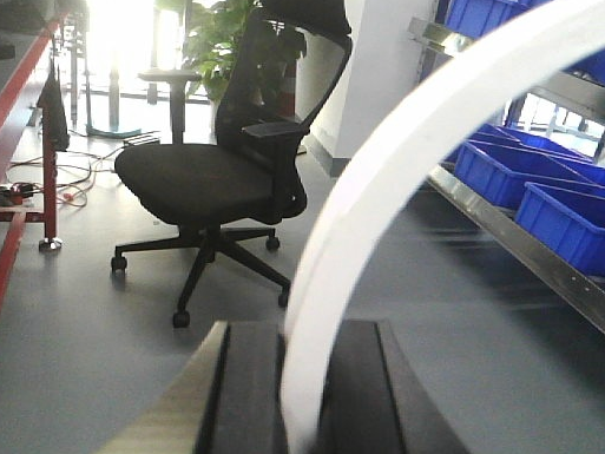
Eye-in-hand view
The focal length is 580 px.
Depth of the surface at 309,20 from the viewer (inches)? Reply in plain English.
The camera is separated from the surface at 309,20 by 72.8in.
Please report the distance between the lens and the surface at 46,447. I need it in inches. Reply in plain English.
The surface at 46,447 lies at roughly 52.5in from the camera.
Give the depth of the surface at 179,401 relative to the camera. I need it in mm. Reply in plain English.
In camera coordinates, the surface at 179,401 has a depth of 86mm.
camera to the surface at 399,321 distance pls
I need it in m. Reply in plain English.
The surface at 399,321 lies at roughly 2.011m from the camera.
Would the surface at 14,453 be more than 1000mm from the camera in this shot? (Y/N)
Y
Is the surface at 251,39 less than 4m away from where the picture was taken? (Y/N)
Y
